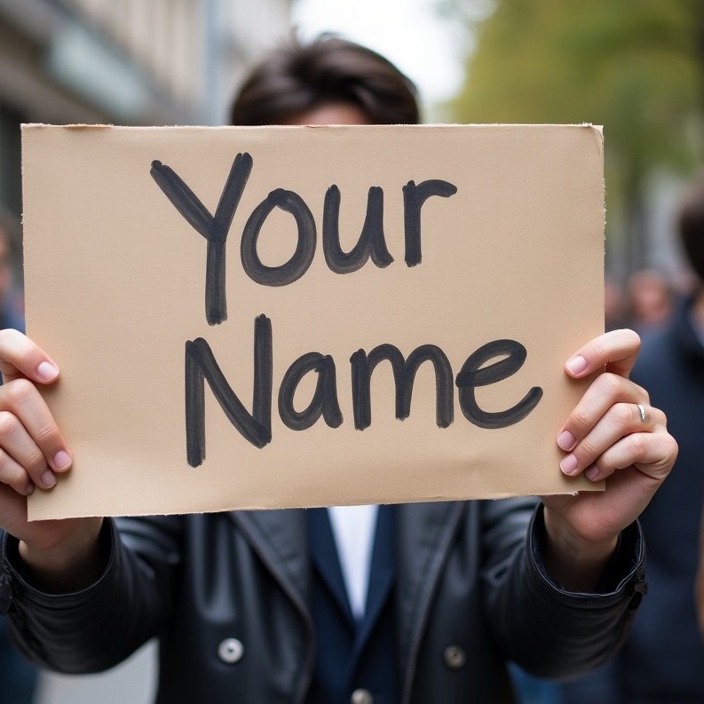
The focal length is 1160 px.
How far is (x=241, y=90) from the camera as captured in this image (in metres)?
2.00

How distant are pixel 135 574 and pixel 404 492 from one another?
443mm

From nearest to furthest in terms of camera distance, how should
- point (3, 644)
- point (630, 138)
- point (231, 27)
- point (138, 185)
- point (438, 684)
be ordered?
point (138, 185)
point (438, 684)
point (3, 644)
point (630, 138)
point (231, 27)

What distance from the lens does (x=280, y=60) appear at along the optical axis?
196 centimetres

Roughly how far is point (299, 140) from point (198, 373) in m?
0.32

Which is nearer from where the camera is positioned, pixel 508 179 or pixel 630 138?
pixel 508 179

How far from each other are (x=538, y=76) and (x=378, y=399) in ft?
57.6

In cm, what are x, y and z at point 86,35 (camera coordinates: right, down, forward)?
(-344, -410, 1505)

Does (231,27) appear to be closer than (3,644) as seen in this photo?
No

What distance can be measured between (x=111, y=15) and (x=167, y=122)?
3869mm

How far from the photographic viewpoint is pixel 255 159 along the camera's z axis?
4.75ft

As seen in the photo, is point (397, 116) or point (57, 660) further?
point (397, 116)

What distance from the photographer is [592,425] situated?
1.44 m

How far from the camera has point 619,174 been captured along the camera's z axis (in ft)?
80.6

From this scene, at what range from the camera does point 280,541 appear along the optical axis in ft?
5.71

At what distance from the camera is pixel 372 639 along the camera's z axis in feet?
5.67

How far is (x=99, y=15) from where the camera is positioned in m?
16.8

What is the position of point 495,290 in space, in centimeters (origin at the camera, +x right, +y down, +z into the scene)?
(18, -8, 148)

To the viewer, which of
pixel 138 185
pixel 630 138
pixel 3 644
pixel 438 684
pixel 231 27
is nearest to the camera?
pixel 138 185

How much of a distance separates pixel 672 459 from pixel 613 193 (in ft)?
84.3

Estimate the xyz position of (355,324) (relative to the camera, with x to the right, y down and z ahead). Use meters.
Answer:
(0.00, -0.03, 1.47)

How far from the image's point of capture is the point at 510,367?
1478 mm

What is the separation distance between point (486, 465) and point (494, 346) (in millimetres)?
152
